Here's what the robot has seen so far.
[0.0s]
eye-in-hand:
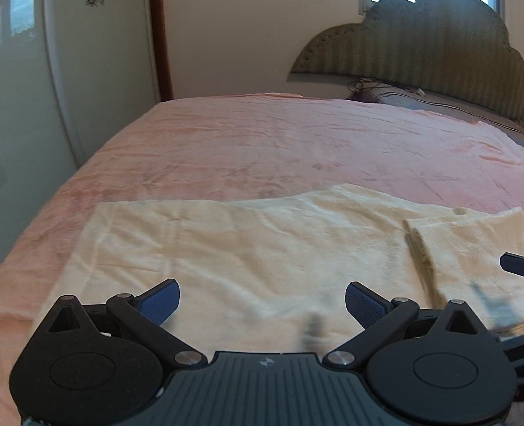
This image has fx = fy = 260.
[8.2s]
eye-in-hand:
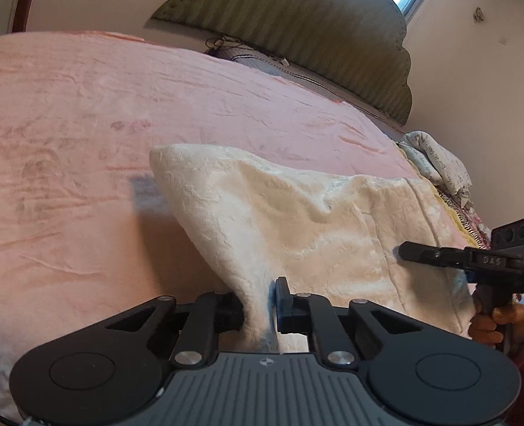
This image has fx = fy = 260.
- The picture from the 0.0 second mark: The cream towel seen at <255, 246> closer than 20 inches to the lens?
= Yes.
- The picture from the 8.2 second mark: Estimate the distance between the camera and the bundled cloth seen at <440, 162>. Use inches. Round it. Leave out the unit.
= 36
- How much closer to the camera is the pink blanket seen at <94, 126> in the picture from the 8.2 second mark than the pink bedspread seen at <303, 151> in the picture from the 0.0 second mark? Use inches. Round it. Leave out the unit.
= 9
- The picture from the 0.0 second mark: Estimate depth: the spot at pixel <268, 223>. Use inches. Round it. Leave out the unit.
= 10
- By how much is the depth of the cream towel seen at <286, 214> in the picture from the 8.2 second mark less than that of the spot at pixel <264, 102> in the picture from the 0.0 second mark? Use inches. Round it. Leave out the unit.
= 18
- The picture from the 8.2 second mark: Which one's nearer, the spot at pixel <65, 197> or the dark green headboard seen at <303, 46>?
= spot at pixel <65, 197>
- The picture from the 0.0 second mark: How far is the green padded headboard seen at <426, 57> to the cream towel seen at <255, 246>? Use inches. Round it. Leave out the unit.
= 64
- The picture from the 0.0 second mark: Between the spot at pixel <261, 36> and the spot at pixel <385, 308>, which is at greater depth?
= spot at pixel <261, 36>
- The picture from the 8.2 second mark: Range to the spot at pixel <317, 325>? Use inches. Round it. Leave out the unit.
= 3
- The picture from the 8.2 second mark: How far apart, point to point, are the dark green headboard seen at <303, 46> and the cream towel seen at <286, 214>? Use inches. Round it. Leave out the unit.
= 59
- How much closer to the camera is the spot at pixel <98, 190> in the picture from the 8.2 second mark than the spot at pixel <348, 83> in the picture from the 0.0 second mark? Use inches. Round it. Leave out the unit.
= 45
